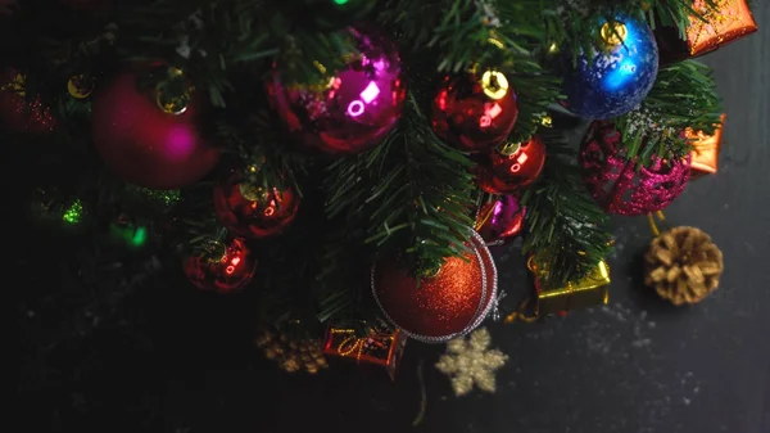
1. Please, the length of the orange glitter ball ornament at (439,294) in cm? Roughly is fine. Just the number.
6
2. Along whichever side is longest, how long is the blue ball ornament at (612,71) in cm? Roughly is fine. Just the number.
5
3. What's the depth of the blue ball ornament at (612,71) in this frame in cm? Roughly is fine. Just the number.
50
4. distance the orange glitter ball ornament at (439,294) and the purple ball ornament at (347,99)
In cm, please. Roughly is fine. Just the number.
13
